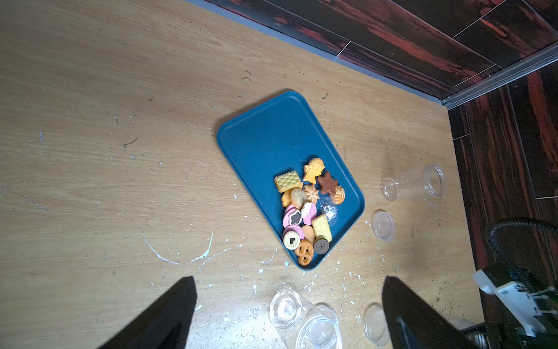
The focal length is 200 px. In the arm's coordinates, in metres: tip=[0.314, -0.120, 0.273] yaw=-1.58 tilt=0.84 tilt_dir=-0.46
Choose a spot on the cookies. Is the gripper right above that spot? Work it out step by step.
Cookies: pixel (305, 212)
Going straight down, the gripper lands at: (217, 249)
Gap right in the picture ≈ 0.145 m
Gap up in the picture ≈ 0.059 m
Picture right, in the arm's axes = (cos(yaw), sin(yaw)) = (cos(-1.58), sin(-1.58)) = (-0.009, -1.000)
Picture up, in the arm's axes = (-sin(yaw), cos(yaw)) = (1.000, -0.009)
Move = gap right × picture right + gap up × picture up = 0.145 × (-0.009, -1.000) + 0.059 × (1.000, -0.009) = (0.058, -0.146) m
Target = tip + move = (0.314, -0.120) + (0.058, -0.146) = (0.372, -0.266) m
Length of the move = √(0.058² + (-0.146)²) = 0.157 m
Lined up (within 0.02 m)? 0.157 ≥ 0.02, so no
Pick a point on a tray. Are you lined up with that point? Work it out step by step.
Tray: pixel (265, 141)
Going straight down, the gripper lands at: (217, 249)
Gap right in the picture ≈ 0.075 m
Gap up in the picture ≈ 0.192 m
Picture right, in the arm's axes = (cos(yaw), sin(yaw)) = (cos(-1.58), sin(-1.58)) = (-0.009, -1.000)
Picture up, in the arm's axes = (-sin(yaw), cos(yaw)) = (1.000, -0.009)
Move = gap right × picture right + gap up × picture up = 0.075 × (-0.009, -1.000) + 0.192 × (1.000, -0.009) = (0.191, -0.077) m
Target = tip + move = (0.314, -0.120) + (0.191, -0.077) = (0.505, -0.197) m
Length of the move = √(0.191² + (-0.077)²) = 0.206 m
Lined up (within 0.02 m)? 0.206 ≥ 0.02, so no
